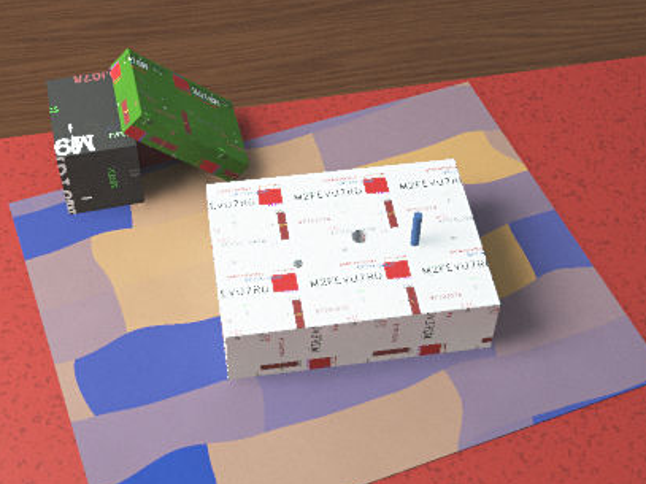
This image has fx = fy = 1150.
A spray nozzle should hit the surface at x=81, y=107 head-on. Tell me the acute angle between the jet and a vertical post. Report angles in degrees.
0
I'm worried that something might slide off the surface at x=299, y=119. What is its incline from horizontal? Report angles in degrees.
4
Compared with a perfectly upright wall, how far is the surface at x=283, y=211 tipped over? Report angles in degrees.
90
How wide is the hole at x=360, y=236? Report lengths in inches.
0.4
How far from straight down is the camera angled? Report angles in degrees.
39
